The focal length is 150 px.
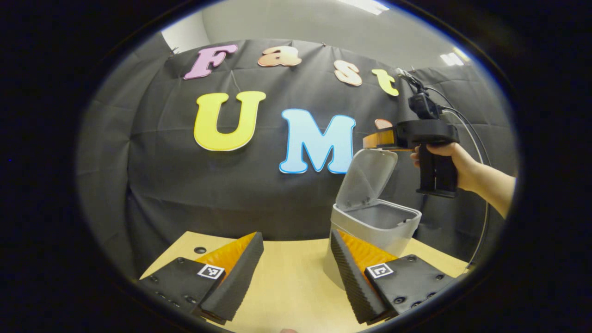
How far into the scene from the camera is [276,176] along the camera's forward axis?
0.684m

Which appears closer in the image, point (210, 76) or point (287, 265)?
point (287, 265)

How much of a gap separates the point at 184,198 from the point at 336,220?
0.701 metres

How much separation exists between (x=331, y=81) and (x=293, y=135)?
19.51 inches

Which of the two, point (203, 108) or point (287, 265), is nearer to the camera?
point (287, 265)

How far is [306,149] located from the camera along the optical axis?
690mm

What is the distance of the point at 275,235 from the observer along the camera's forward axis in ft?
2.285

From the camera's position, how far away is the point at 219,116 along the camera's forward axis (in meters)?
0.620

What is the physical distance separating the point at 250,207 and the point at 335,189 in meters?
0.433

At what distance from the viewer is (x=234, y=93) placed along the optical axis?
630 millimetres

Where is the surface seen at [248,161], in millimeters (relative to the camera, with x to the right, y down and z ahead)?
(-209, -57, 652)

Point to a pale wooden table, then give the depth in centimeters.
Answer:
[286,277], 39.7 centimeters

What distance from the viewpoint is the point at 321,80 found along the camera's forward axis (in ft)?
2.350

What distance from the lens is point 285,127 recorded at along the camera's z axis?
0.684m

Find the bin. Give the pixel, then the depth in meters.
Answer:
(369, 226), 0.272 meters

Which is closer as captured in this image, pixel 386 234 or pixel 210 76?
pixel 386 234

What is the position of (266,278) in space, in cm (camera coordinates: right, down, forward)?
(-9.5, 42.0, 38.4)

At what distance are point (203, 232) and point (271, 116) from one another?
0.762m

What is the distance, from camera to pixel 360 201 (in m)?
0.471
